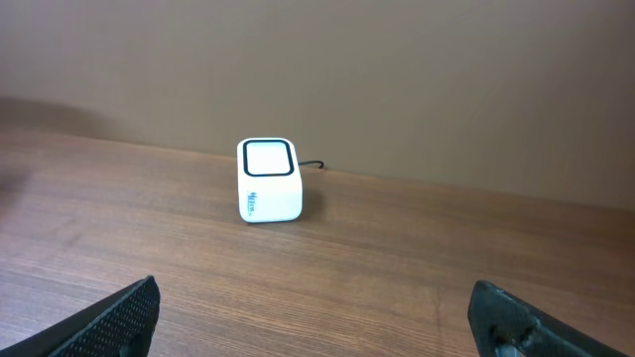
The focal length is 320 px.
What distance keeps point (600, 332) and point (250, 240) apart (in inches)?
15.40

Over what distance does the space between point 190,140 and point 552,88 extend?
0.672 metres

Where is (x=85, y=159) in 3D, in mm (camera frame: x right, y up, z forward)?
(-445, 35, 621)

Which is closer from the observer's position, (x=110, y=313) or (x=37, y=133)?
(x=110, y=313)

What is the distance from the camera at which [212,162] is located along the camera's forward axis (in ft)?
2.113

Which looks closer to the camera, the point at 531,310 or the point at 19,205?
the point at 531,310

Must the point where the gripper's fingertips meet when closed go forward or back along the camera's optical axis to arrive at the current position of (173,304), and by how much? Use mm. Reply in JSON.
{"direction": "forward", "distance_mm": 225}

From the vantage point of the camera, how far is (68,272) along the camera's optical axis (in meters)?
0.350

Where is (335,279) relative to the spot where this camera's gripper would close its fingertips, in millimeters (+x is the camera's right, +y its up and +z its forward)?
(25, -81, 271)

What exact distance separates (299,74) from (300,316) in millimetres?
418

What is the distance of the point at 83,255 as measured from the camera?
0.376 meters

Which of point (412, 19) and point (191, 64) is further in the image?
point (191, 64)

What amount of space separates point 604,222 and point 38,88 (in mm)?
1141

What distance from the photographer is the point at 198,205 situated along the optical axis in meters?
0.492

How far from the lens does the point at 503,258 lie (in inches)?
16.47

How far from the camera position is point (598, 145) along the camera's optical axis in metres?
0.528

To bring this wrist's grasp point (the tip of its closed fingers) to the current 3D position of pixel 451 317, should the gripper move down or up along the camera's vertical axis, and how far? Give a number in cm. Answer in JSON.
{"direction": "down", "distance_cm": 10.8}

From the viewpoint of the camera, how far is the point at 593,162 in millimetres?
540

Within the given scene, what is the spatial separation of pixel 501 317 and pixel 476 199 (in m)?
0.538

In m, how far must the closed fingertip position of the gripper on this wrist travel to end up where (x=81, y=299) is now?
0.333

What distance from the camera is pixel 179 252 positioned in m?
0.391

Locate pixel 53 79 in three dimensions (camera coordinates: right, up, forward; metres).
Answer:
(-0.572, 0.214, 0.697)

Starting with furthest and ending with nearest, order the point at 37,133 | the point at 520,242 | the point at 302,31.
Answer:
the point at 37,133, the point at 302,31, the point at 520,242

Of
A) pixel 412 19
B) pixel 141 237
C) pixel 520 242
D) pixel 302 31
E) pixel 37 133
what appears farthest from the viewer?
pixel 37 133

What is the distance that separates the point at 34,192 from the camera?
499 millimetres

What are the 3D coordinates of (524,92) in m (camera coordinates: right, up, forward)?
(0.341, 0.138, 0.519)

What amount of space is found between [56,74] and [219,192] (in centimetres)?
49.9
